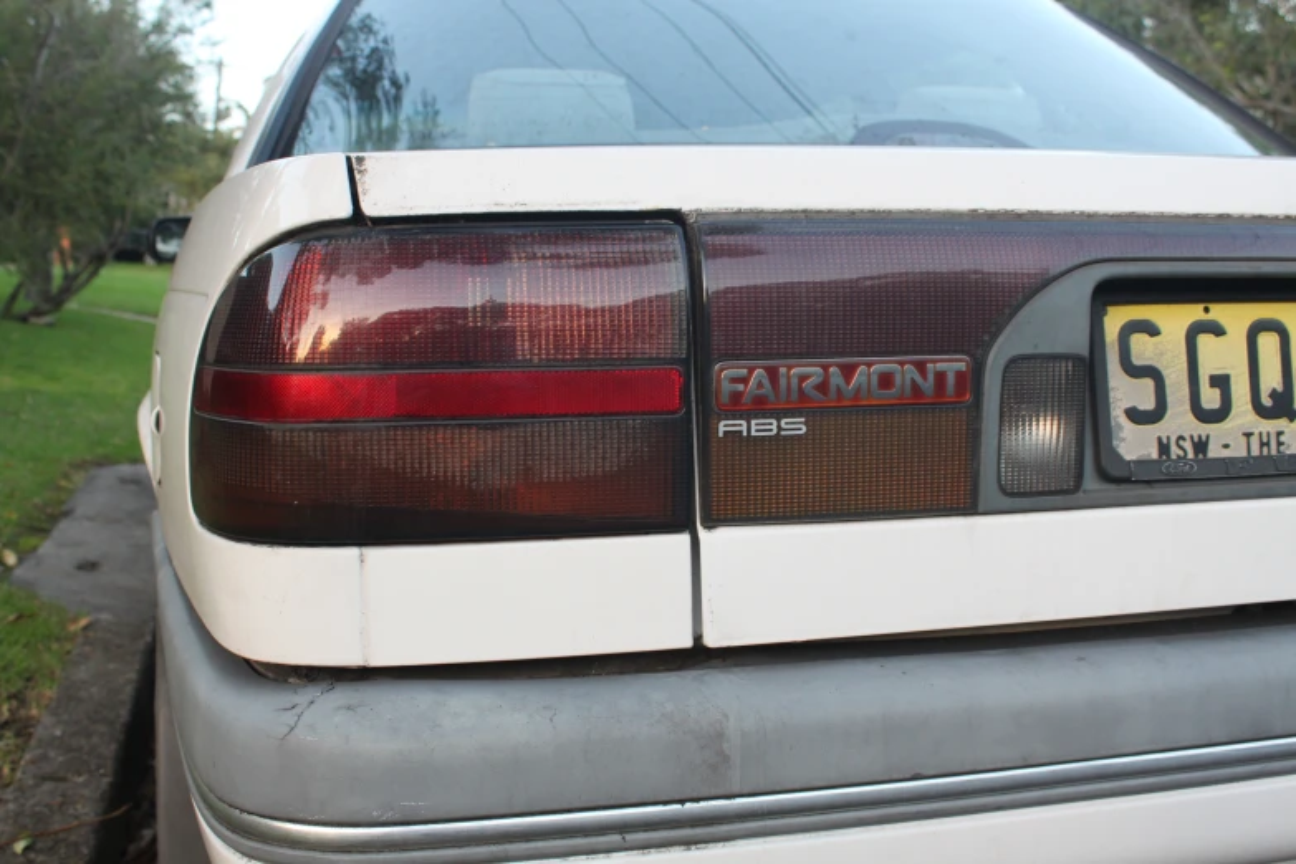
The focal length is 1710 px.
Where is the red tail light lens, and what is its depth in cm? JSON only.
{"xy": [449, 388], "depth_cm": 118.0}
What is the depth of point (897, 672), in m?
1.230
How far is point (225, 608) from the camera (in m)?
1.220
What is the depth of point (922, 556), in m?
1.236
